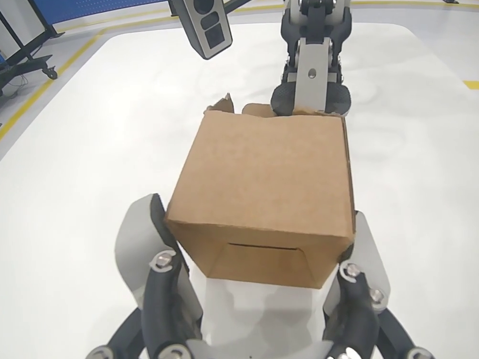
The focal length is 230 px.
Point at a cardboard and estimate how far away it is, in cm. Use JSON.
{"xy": [261, 206], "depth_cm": 9.8}
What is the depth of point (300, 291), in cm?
15.5
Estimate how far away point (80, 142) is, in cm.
25.7
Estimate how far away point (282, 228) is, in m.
0.092
